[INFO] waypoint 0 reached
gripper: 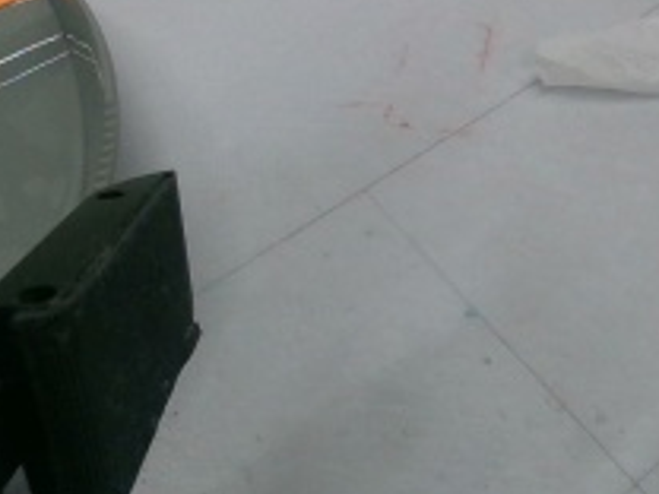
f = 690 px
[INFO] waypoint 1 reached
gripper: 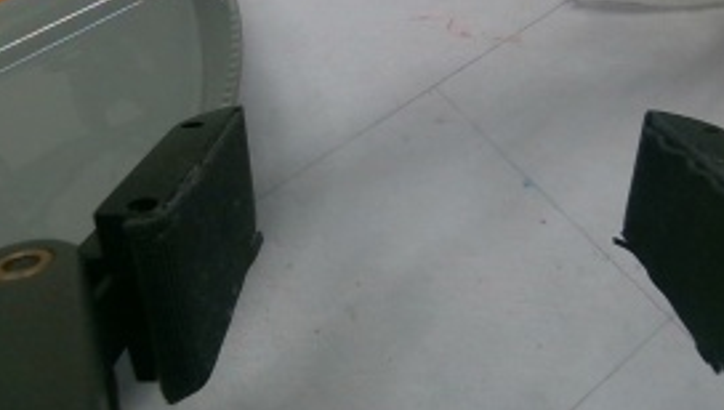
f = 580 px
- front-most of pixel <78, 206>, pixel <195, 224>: Pixel <195, 224>
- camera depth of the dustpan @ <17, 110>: 18.6 centimetres
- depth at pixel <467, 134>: 16.9 centimetres
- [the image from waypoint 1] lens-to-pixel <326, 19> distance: 19.4 centimetres
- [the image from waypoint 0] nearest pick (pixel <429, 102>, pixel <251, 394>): Pixel <251, 394>
